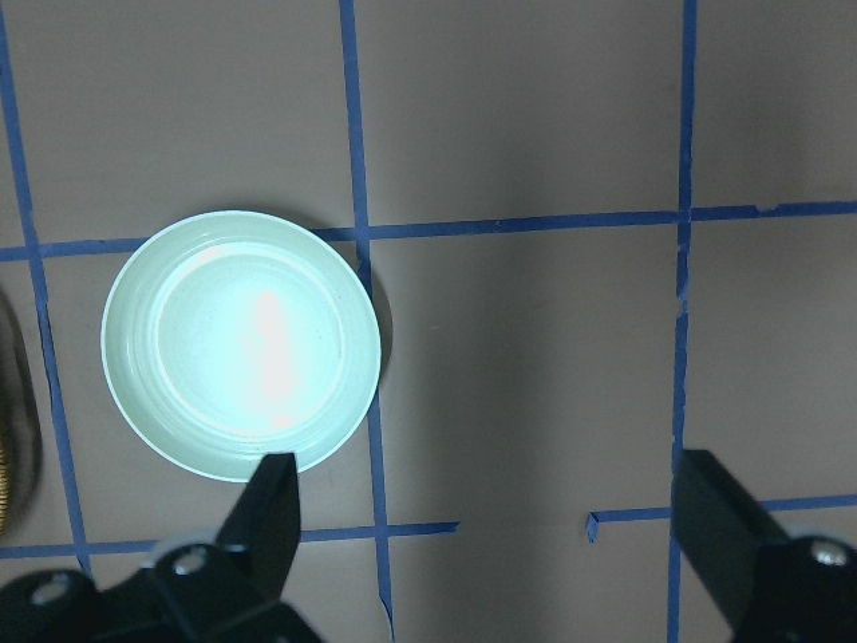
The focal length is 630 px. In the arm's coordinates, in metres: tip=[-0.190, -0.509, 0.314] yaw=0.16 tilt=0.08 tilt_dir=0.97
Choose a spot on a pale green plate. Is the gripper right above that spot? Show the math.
Pale green plate: pixel (243, 342)
Spot straight below the gripper: (442, 307)
Error right in the image ≈ -0.148 m
Error up in the image ≈ -0.023 m
Image right, in the arm's axes = (cos(yaw), sin(yaw)) = (cos(0.16), sin(0.16)) = (0.987, 0.159)
Image up, in the arm's axes = (-sin(yaw), cos(yaw)) = (-0.159, 0.987)
Move = error right · image right + error up · image up = -0.148 · (0.987, 0.159) + (-0.023) · (-0.159, 0.987) = (-0.142, -0.046) m
Target = tip + move = (-0.190, -0.509) + (-0.142, -0.046) = (-0.332, -0.555) m
Length of the move = √((-0.142)² + (-0.046)²) = 0.149 m
Lined up (within 0.02 m)? 0.149 ≥ 0.02, so no
